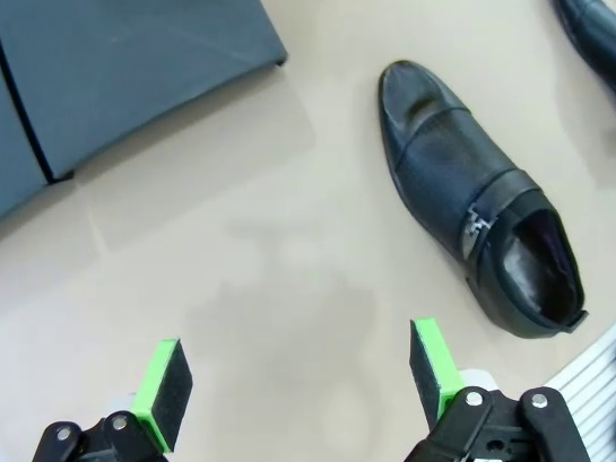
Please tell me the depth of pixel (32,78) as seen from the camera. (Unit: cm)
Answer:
26.8 centimetres.
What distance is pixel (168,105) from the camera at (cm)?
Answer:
29.4 centimetres.
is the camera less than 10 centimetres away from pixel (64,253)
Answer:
Nope.
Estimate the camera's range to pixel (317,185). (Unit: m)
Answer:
0.361 metres.
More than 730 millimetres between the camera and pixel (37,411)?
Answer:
Nope.
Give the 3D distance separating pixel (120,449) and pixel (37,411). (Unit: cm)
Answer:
36.4 centimetres.
